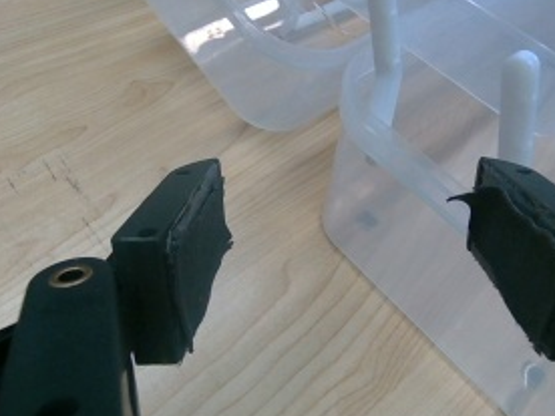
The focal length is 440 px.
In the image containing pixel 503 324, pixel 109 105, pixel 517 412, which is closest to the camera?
pixel 517 412

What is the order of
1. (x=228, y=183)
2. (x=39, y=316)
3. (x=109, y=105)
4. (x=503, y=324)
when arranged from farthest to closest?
(x=109, y=105) > (x=228, y=183) > (x=503, y=324) > (x=39, y=316)

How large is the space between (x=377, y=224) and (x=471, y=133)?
14.8cm

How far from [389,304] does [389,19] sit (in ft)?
0.48

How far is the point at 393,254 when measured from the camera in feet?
0.71

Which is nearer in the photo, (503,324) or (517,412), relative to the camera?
(517,412)

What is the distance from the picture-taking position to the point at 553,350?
3.00 inches

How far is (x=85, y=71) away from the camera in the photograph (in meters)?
0.31

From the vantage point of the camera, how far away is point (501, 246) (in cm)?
8.9

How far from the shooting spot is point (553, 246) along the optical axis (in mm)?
72

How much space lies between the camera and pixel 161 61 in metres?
0.33

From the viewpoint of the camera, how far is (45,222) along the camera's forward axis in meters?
0.25

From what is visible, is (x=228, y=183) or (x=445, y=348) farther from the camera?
(x=228, y=183)

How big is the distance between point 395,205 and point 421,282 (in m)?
0.07

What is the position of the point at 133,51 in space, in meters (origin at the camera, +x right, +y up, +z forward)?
(-0.105, 0.116, 0.329)

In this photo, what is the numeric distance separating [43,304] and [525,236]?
0.275ft

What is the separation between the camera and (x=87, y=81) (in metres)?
0.31

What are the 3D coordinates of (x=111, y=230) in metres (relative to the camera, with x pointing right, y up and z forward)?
(-0.090, -0.012, 0.248)

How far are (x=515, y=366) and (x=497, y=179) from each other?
16.9 cm

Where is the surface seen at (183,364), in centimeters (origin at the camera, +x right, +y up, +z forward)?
(-4.3, -7.4, 21.1)

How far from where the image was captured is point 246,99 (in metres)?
0.26

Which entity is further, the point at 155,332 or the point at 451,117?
the point at 451,117

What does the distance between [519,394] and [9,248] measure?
0.27 metres
